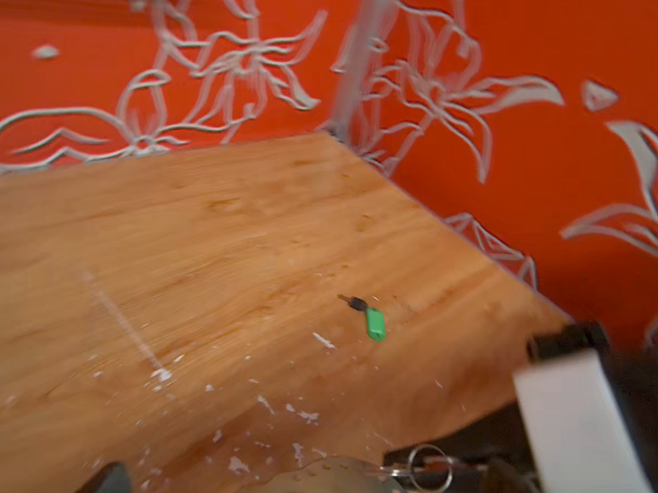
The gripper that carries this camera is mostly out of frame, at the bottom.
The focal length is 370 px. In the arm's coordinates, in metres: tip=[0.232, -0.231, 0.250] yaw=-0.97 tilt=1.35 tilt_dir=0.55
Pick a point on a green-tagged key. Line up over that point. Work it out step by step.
Green-tagged key: pixel (374, 323)
Spot straight below the gripper: below the image
Gap right in the image ≈ 0.146 m
Gap up in the image ≈ 0.276 m
Image right, in the arm's axes = (cos(yaw), sin(yaw)) = (cos(-0.97), sin(-0.97)) = (0.565, -0.825)
Image up, in the arm's axes = (-sin(yaw), cos(yaw)) = (0.825, 0.565)
Move = gap right × image right + gap up × image up = 0.146 × (0.565, -0.825) + 0.276 × (0.825, 0.565) = (0.310, 0.035) m
New position = tip + move = (0.232, -0.231) + (0.310, 0.035) = (0.542, -0.196) m
Length of the move = √(0.310² + 0.035²) = 0.312 m
Already lined up (within 0.02 m)? 0.312 ≥ 0.02, so no
